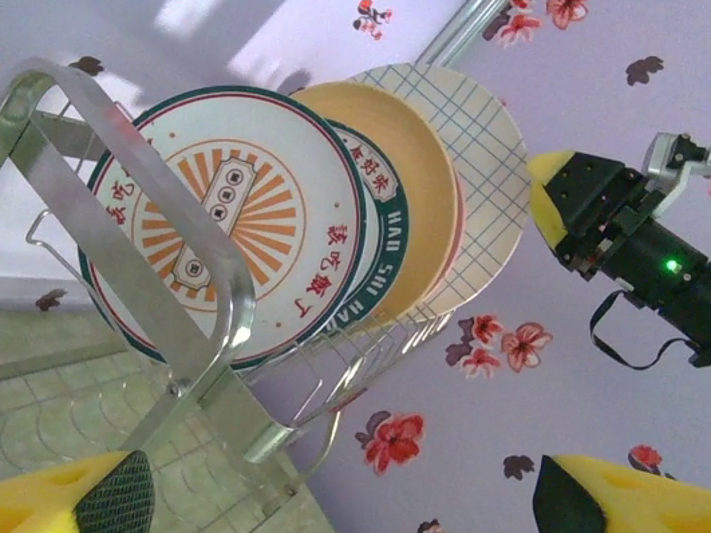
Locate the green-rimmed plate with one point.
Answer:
(372,222)

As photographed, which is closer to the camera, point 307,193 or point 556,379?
point 307,193

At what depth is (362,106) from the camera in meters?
0.405

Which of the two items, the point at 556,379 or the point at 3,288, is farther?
the point at 556,379

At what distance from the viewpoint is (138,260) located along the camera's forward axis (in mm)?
278

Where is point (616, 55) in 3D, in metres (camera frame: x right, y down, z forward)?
(0.331, -0.268, 0.683)

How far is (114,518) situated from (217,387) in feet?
0.600

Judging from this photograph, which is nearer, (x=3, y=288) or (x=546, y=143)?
(x=3, y=288)

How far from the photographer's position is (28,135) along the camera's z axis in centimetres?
30.2

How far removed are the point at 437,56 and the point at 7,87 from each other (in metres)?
0.610

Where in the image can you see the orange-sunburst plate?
(232, 222)

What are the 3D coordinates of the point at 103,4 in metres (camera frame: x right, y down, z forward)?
(-0.223, -0.232, 0.461)

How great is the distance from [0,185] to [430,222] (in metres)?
0.438

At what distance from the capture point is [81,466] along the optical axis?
82mm

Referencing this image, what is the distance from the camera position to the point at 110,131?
0.254 meters

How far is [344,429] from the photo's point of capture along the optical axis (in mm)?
825

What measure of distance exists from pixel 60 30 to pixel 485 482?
71.5cm

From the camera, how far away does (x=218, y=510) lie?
0.637 metres

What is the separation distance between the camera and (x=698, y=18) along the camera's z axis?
25.37 inches
